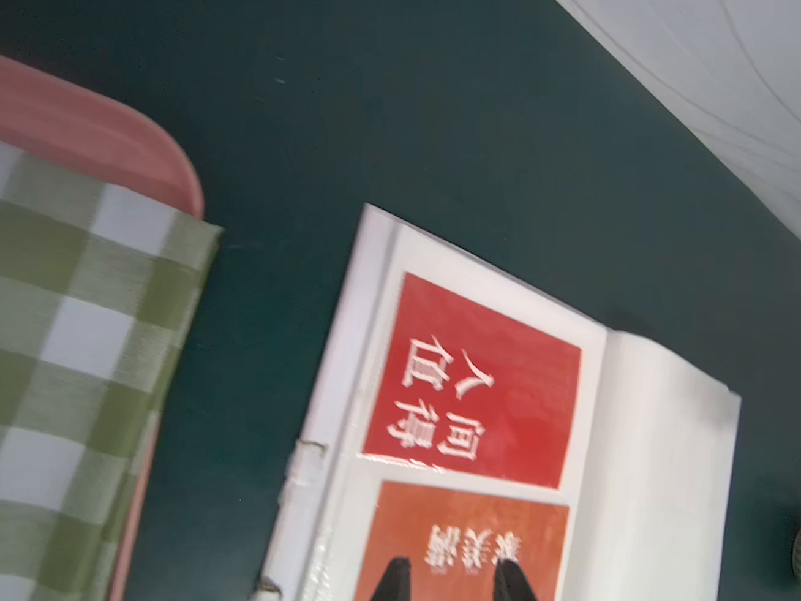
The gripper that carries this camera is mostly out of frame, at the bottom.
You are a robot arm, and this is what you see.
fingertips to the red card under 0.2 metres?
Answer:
Yes
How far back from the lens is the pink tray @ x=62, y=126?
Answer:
Approximately 0.15 metres
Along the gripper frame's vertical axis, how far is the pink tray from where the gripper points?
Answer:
0.09 metres up
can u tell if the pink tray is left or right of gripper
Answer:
Left
